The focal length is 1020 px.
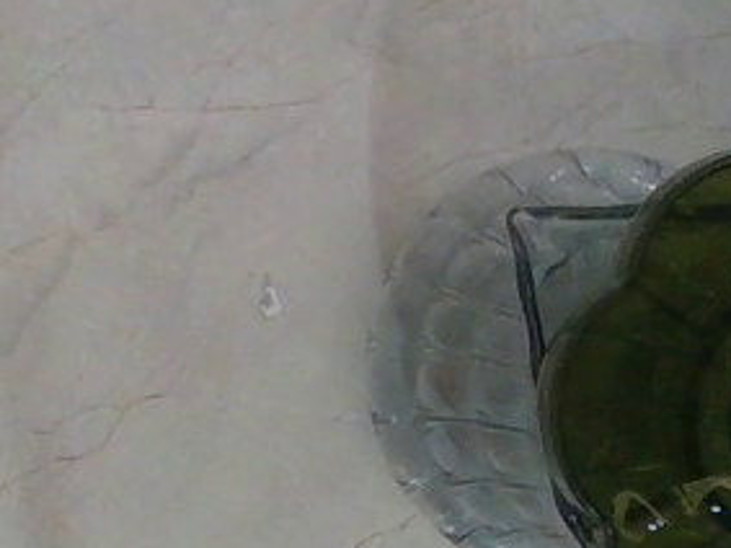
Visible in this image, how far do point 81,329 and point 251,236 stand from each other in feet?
0.168

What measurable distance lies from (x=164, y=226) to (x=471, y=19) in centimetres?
9.9

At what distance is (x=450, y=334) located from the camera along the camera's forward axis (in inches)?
10.38

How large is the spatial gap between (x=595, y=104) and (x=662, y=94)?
1.9 cm

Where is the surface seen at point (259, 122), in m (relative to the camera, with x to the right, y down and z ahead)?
(-0.028, -0.040, 0.267)

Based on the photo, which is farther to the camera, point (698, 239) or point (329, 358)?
point (329, 358)

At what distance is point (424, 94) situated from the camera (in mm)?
275

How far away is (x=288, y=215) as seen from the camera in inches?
10.59

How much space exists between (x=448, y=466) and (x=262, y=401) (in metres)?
0.051

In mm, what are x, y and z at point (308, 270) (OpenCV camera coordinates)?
(-16, -1, 270)

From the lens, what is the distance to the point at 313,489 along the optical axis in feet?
0.892

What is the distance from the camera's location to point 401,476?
0.276m

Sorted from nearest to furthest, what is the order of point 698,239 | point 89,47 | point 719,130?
point 698,239 → point 89,47 → point 719,130

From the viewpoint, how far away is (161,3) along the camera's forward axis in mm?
261

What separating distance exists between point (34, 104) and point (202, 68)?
0.045 meters

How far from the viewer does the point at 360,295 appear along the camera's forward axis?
27.3cm

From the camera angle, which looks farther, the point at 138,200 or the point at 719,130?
the point at 719,130

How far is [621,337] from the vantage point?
0.178 metres

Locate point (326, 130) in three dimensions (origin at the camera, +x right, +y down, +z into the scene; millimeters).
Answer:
(-11, -38, 270)

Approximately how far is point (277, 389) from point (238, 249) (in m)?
0.038

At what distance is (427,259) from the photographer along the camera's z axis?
0.272m

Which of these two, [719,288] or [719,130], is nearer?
[719,288]

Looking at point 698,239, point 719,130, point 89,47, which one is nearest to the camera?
point 698,239
